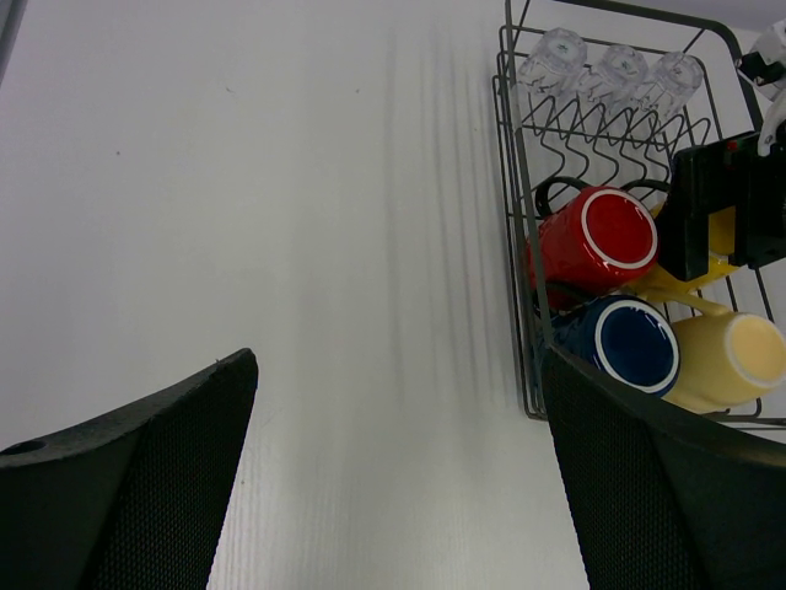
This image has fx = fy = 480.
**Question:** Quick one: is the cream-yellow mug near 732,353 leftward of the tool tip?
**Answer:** No

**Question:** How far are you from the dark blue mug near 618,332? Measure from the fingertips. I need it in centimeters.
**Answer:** 26.2 centimeters

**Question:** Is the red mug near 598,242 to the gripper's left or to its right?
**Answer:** Right

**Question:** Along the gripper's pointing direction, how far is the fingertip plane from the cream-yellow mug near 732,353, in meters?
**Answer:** 0.108 meters

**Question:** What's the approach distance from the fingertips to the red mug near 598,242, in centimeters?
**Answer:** 18.9 centimeters

